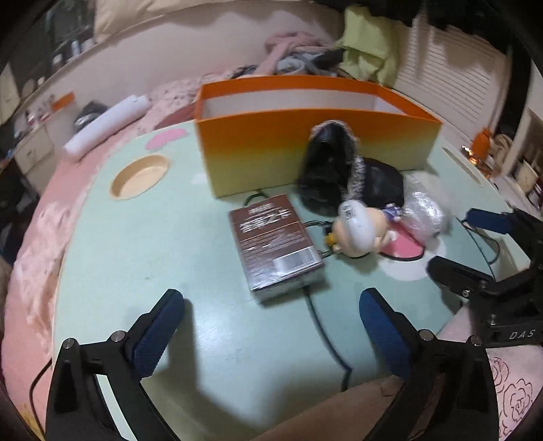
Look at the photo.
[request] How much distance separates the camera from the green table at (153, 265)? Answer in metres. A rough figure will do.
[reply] 0.13
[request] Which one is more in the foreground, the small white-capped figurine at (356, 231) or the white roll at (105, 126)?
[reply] small white-capped figurine
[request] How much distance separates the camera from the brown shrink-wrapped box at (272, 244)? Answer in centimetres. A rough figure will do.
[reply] 11
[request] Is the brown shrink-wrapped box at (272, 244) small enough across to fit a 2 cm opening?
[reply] no
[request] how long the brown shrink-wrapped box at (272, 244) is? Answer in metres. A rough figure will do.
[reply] 0.06
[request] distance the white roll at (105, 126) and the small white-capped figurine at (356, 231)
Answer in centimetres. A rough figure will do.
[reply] 112
